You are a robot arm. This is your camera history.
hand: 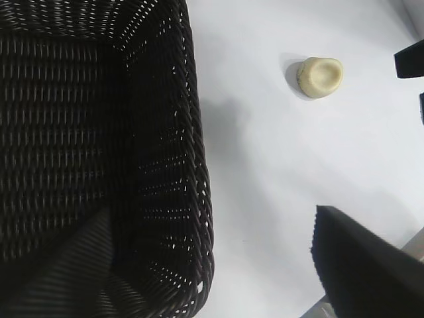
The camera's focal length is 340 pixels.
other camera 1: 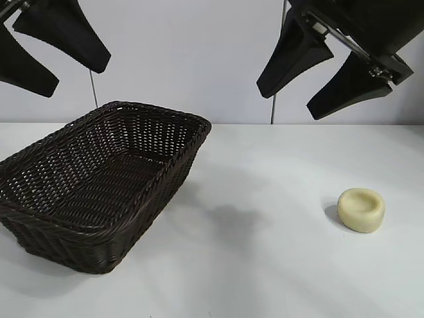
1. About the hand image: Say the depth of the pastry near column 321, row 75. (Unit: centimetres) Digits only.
49.9
